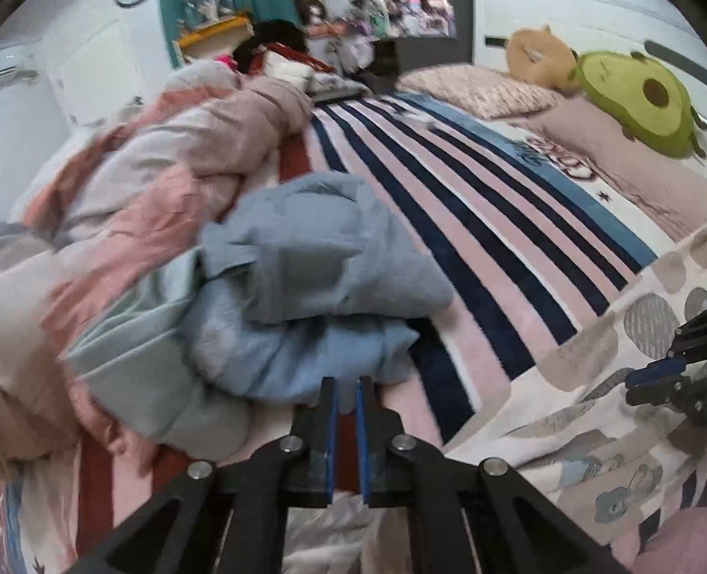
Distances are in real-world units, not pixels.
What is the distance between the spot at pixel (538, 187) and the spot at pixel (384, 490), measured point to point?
0.539 metres
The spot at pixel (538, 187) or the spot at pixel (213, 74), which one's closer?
The spot at pixel (538, 187)
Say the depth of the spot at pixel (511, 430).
0.180 metres
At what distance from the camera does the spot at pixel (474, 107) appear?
0.718 metres
